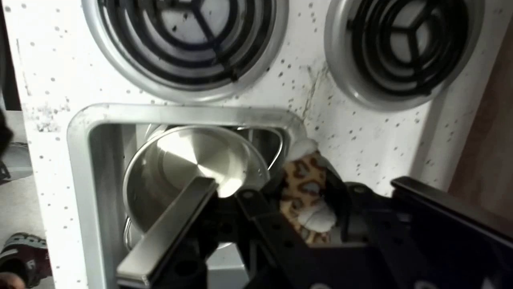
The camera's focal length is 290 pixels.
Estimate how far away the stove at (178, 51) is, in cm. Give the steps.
Physical size ≈ 11.1 cm
Endpoints: (102, 51), (277, 51)
Size in the image = 277 - 102 = 175 px
Distance from the camera = focal length × physical size / size in the image = 290 × 11.1 / 175 = 18.4 cm
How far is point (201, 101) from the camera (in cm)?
20.6
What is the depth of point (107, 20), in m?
0.176
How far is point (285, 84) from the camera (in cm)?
22.2
